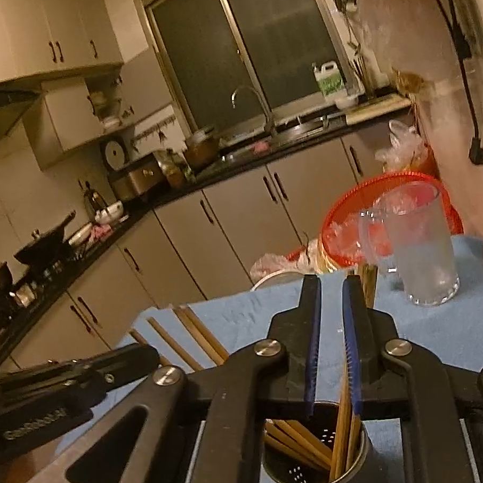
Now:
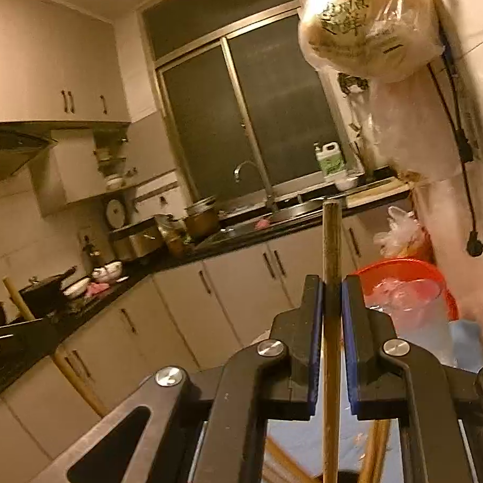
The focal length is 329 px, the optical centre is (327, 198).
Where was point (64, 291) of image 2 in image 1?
[68, 241]
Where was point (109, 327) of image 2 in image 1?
[112, 268]
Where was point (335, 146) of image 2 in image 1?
[333, 65]
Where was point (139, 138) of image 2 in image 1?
[133, 77]
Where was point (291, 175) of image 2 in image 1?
[289, 98]
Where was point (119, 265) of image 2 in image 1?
[120, 205]
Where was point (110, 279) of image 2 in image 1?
[112, 220]
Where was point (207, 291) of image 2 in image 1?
[209, 220]
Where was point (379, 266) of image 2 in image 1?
[380, 181]
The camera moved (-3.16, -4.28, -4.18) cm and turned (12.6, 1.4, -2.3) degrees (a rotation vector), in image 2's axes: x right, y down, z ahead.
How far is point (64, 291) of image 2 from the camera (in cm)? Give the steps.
In image 1: (68, 241)
Lens distortion: too large to triangulate
Depth by eye ≈ 122.8 cm
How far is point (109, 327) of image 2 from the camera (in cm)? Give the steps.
In image 1: (112, 268)
Lens distortion: too large to triangulate
Depth by eye ≈ 114.6 cm
